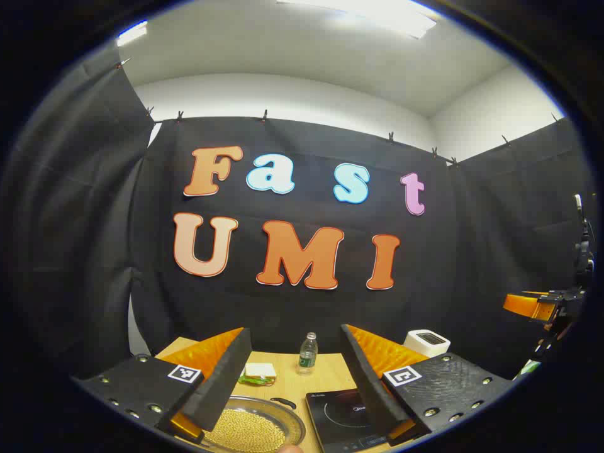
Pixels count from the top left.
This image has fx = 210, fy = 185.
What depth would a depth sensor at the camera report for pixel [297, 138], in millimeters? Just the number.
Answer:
870
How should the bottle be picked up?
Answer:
Grip it gently around the middle and keep it upright so it doesn't get crushed or tip over.
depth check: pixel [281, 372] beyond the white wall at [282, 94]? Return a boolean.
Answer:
False
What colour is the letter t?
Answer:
The letter t is pinkish purple.
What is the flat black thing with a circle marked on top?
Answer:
An induction cooktop
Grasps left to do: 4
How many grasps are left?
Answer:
4 grasps
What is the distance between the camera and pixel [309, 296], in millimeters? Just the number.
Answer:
830
